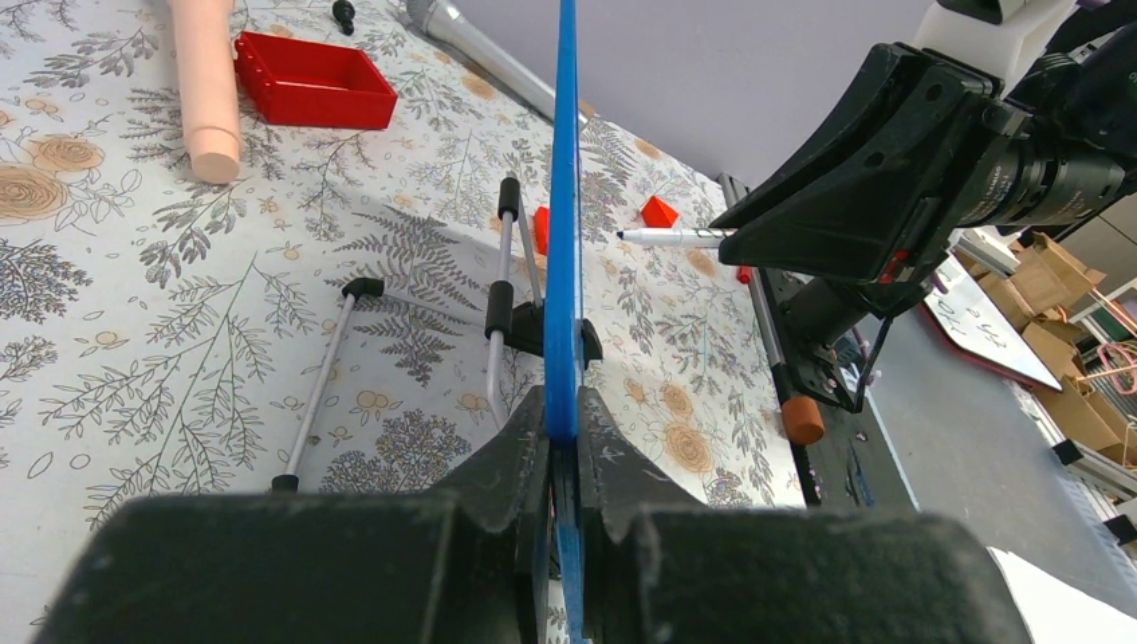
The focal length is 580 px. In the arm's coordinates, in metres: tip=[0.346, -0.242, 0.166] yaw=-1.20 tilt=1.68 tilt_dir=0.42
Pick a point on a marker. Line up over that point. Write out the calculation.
Marker: at (688, 238)
Where the gripper would land: (395, 611)
Error right in the picture ≈ 0.073 m
Error up in the picture ≈ 0.137 m
Picture right, in the arm's axes = (cos(yaw), sin(yaw)) = (cos(-1.20), sin(-1.20)) = (0.362, -0.932)
Picture up, in the arm's axes = (-sin(yaw), cos(yaw)) = (0.932, 0.362)
Move = error right × picture right + error up × picture up = 0.073 × (0.362, -0.932) + 0.137 × (0.932, 0.362) = (0.154, -0.018) m
New position = tip + move = (0.346, -0.242) + (0.154, -0.018) = (0.500, -0.260) m
Length of the move = √(0.154² + (-0.018)²) = 0.155 m
Lined up before the move (within 0.02 m)? 0.155 ≥ 0.02, so no
